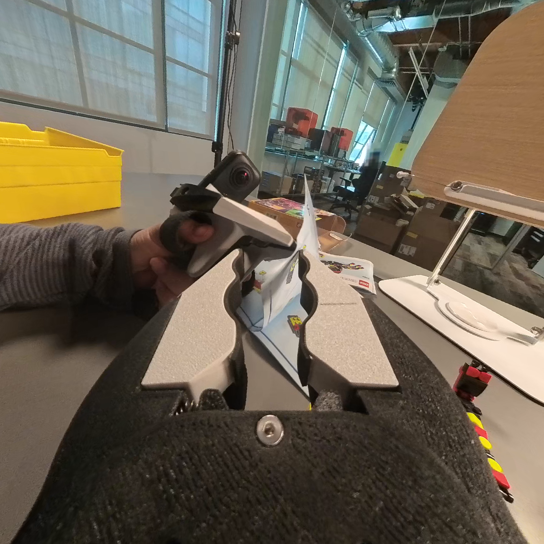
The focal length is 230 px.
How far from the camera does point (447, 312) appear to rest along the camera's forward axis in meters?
0.331

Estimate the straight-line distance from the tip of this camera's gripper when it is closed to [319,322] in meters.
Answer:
0.080

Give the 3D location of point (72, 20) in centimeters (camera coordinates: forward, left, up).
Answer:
(189.5, 165.9, 208.5)

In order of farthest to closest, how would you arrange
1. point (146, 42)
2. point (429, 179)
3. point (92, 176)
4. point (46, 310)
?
point (146, 42), point (92, 176), point (429, 179), point (46, 310)

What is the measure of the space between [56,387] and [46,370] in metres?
0.018

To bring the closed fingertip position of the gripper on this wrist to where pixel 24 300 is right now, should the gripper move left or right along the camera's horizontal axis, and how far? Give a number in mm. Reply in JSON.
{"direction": "left", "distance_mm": 200}

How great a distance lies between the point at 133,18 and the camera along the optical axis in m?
2.152

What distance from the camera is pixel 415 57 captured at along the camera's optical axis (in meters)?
4.100

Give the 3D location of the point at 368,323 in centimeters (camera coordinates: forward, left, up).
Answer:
(8.2, -3.5, -1.9)

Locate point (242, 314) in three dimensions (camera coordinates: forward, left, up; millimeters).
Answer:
(250, 33, -47)

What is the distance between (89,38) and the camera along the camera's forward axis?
2.003m

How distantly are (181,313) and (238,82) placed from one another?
3913 mm

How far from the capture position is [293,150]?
3.492 m

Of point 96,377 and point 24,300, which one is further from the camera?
point 24,300

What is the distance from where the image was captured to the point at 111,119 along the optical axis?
2329 mm

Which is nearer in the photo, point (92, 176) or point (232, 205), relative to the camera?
point (232, 205)

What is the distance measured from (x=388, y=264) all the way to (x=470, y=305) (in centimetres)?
15.0

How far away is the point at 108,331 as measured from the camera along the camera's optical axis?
0.654 ft

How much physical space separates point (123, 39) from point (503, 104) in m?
3.232

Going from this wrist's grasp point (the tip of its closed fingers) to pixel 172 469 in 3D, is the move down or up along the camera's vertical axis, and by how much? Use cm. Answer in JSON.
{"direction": "down", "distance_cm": 5.2}

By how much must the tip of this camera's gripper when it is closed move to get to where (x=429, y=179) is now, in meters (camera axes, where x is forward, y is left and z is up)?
(0.174, -0.227, 0.119)

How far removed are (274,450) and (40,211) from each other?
467 millimetres

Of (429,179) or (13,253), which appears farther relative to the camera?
(429,179)

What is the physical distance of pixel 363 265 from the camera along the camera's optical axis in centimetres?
40.2

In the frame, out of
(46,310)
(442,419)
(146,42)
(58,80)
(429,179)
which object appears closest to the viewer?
(442,419)

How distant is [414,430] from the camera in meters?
0.054

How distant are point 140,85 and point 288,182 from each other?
227.9 cm
